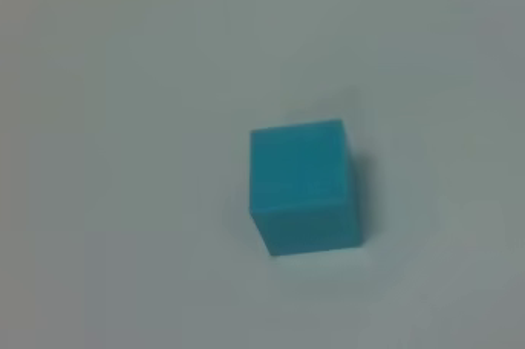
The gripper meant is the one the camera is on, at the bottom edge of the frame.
Is the cyan block at (x=302, y=178) beyond where the jaws end up after a 100 mm advance along their pointing direction? yep
